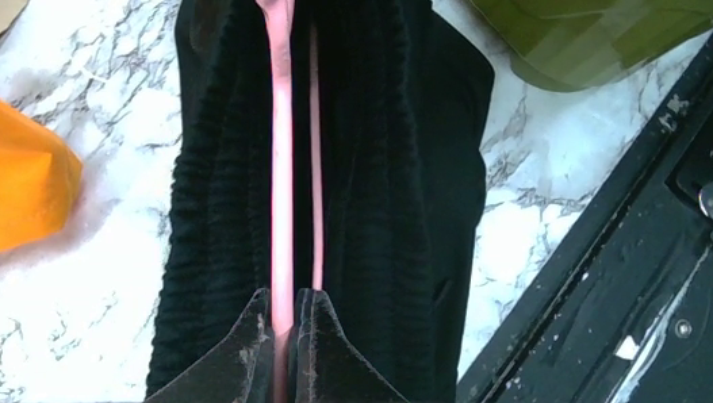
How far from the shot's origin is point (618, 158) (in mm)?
435

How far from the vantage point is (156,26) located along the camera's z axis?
38.6cm

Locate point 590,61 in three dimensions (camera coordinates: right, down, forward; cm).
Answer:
(14.7, -8.8, 38.1)

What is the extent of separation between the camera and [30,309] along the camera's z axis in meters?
0.323

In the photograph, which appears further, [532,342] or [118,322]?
[532,342]

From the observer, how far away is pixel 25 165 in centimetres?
25.7

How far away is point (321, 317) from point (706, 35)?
0.485 m

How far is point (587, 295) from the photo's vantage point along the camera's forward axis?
0.401m

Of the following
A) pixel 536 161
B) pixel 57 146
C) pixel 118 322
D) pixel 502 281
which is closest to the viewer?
pixel 57 146

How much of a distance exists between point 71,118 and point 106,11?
0.257 feet

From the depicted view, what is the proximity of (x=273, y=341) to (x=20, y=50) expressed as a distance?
34.6 cm

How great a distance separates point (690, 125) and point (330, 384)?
18.03 inches

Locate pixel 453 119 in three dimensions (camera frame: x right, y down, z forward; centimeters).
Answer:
(6.5, -5.5, 40.4)

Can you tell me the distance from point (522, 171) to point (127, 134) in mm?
265

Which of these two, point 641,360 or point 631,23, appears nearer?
point 631,23

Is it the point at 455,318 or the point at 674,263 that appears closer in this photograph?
the point at 455,318

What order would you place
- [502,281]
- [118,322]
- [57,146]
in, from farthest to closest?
[502,281], [118,322], [57,146]

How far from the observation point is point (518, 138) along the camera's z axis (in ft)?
1.383

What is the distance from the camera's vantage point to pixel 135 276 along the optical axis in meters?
0.341

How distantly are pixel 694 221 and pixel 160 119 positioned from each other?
1.244 ft

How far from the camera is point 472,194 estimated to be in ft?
1.298

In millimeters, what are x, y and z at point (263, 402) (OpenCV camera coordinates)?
(-12, 27, 76)

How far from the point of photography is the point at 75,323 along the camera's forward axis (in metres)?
0.327
